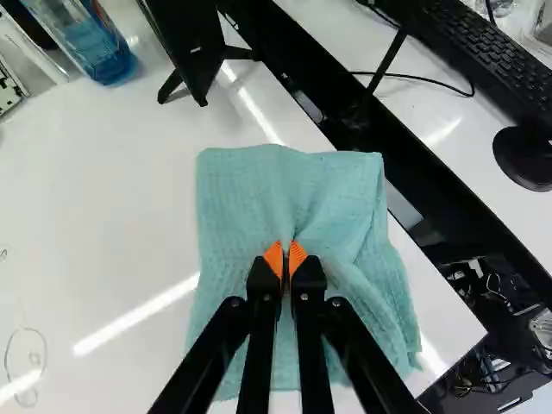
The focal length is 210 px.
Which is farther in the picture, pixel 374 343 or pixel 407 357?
pixel 407 357

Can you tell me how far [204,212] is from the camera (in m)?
0.22

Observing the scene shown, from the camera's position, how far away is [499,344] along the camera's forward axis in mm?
620

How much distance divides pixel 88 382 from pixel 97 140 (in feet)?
0.88

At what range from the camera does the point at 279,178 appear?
223mm

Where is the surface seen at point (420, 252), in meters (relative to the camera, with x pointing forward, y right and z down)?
(0.217, 0.143, 0.039)

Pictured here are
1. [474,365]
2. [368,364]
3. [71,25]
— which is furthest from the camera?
[474,365]

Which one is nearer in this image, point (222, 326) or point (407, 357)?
point (222, 326)

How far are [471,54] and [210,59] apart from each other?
324mm

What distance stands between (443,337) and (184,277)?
257mm

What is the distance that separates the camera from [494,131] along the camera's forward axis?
0.842 ft

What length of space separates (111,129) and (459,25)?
501 mm

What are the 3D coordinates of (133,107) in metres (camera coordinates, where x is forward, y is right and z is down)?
(0.273, -0.204, -0.145)

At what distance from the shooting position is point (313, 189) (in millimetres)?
222

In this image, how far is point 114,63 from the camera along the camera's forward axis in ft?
0.87

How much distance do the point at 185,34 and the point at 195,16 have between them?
20 mm

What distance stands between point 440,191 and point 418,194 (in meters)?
0.02

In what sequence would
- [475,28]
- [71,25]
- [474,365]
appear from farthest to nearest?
[474,365], [475,28], [71,25]

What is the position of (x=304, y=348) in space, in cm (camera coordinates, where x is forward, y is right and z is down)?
(9.8, 0.9, 6.4)

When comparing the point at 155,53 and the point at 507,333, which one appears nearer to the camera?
the point at 155,53

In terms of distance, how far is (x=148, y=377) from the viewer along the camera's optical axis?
18.1 cm

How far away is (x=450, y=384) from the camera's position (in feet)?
2.20

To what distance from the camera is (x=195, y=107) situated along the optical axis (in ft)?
0.90
